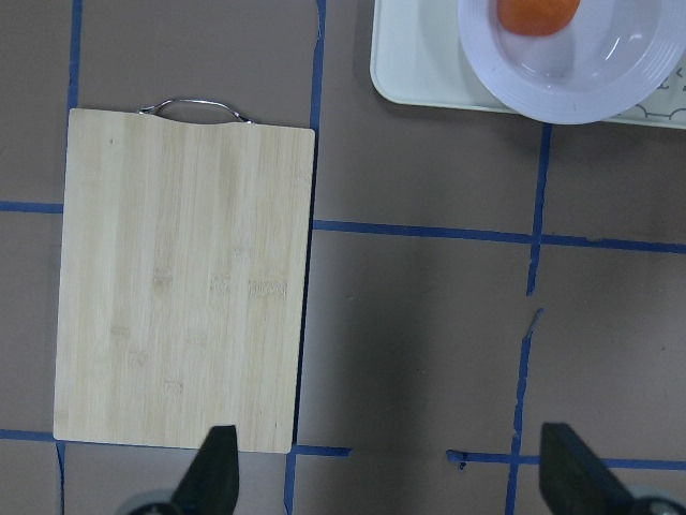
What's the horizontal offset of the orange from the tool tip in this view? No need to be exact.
right by 14 cm
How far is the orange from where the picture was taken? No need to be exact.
45 cm
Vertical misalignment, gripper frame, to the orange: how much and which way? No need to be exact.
up by 24 cm
